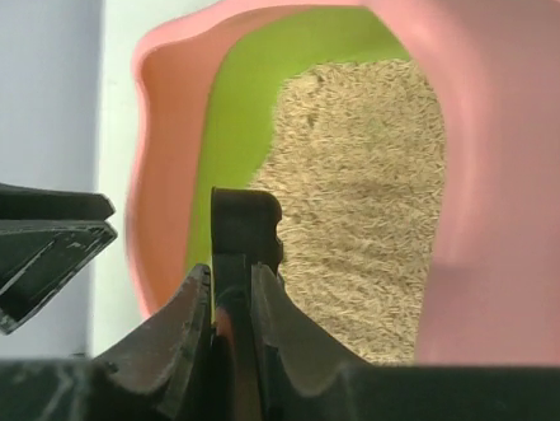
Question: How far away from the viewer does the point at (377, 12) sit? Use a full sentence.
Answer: In this image, the depth of the point at (377, 12) is roughly 17.8 centimeters.

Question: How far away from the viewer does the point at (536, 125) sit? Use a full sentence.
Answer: In this image, the depth of the point at (536, 125) is roughly 17.3 centimeters.

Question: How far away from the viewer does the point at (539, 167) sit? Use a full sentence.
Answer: In this image, the depth of the point at (539, 167) is roughly 17.5 centimeters.

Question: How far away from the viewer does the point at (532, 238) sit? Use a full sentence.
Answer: In this image, the depth of the point at (532, 238) is roughly 17.6 centimeters.

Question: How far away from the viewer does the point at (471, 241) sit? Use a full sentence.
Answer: In this image, the depth of the point at (471, 241) is roughly 16.4 centimeters.

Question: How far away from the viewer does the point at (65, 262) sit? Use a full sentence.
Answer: In this image, the depth of the point at (65, 262) is roughly 29.0 centimeters.

